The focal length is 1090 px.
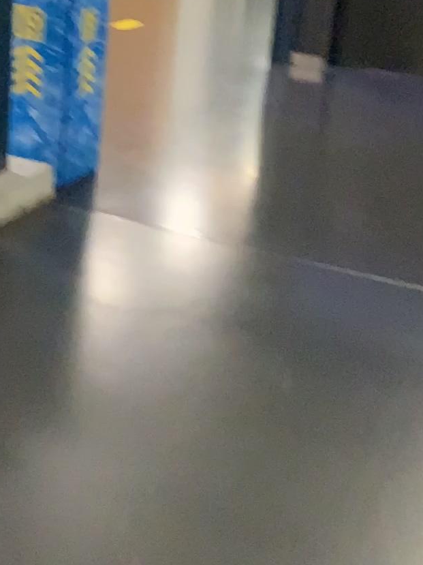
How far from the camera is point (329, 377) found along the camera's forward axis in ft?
10.7

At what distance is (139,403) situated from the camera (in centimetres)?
299

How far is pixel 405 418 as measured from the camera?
10.1ft

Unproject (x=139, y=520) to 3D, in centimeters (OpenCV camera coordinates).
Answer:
(-16, 54, 248)

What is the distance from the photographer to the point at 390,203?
4.86 m

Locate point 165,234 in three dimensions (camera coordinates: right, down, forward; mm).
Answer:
(-179, -189, 4229)

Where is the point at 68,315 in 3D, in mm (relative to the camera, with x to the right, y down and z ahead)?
(-455, 106, 3461)

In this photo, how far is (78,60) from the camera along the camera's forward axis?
4534 mm

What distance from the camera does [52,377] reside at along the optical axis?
3071 mm

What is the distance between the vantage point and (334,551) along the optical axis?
245cm

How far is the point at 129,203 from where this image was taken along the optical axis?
452 centimetres

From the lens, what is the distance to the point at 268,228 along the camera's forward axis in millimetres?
4390
